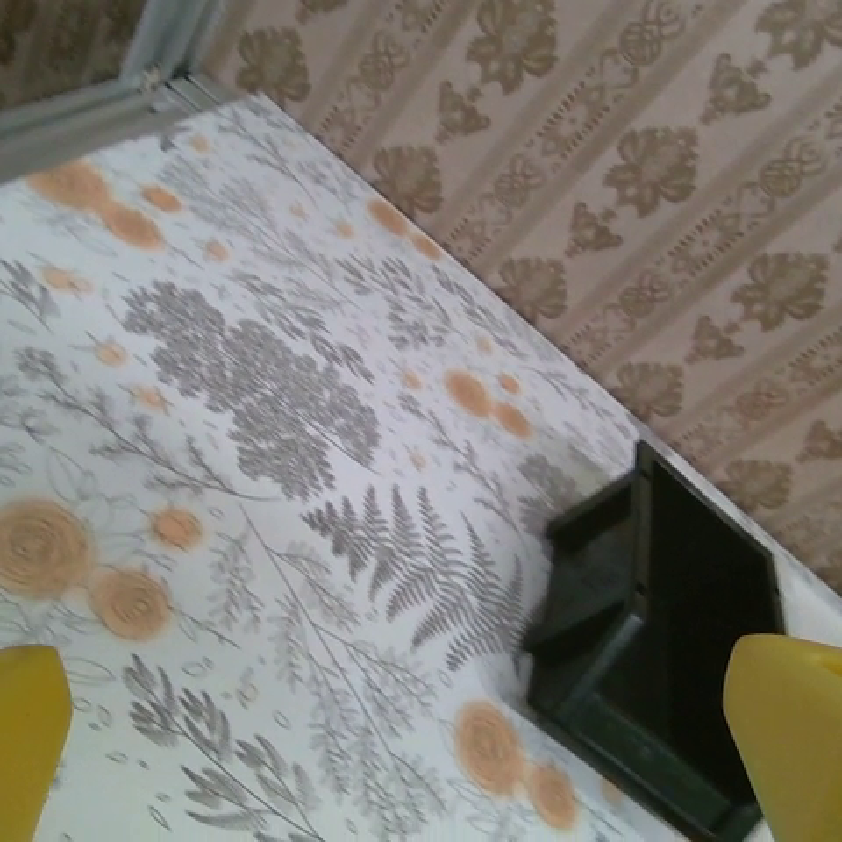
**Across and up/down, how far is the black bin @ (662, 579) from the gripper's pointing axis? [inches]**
Move the gripper 6.9 in right and 8.2 in down.

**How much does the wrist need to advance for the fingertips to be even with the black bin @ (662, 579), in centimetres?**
Close to 27.8 cm.

